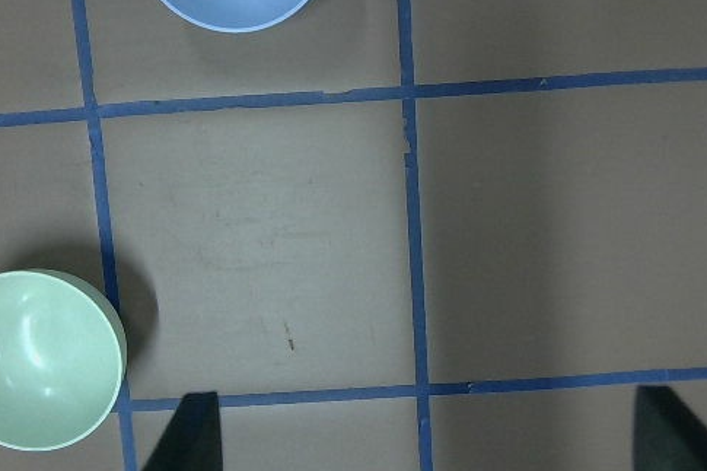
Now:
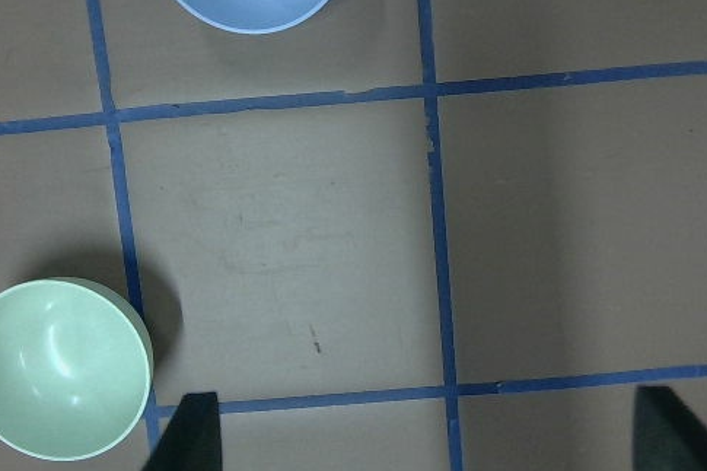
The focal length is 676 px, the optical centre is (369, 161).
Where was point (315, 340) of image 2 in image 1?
[290, 337]
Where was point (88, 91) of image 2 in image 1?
[70, 86]
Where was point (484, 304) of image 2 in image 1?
[458, 304]
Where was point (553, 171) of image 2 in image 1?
[528, 174]
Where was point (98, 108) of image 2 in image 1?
[80, 103]
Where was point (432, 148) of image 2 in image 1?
[409, 149]
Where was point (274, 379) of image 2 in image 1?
[249, 376]
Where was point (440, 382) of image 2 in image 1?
[413, 381]
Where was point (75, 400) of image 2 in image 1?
[48, 391]
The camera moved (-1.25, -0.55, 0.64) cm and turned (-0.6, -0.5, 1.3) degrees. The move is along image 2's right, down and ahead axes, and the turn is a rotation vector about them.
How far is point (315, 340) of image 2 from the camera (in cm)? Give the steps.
Match in image 1: (290, 337)
Lens distortion: small
With the camera's turn undone = (290, 337) rotated by (0.6, 0.5, -1.3) degrees = (300, 331)
Parallax in x = 300 - 315 = -15 px
Pixels from centre = 300 - 369 = -69 px
Depth = (focal length × move right - pixels from centre × move ahead) / parallax = (676 × (-1.25) - (-69) × 0.64) / (-15) = (-845 - (-44.16)) / (-15) = -800.84 / (-15) = 53.4 cm
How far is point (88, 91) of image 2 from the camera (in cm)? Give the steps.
Match in image 1: (70, 86)
Lens distortion: small
With the camera's turn undone = (70, 86) rotated by (0.6, 0.5, -1.3) degrees = (75, 86)
Parallax in x = 75 - 88 = -13 px
Pixels from centre = 75 - 369 = -294 px
Depth = (focal length × move right - pixels from centre × move ahead) / parallax = (676 × (-1.25) - (-294) × 0.64) / (-13) = (-845 - (-188.16)) / (-13) = -656.84 / (-13) = 50.5 cm
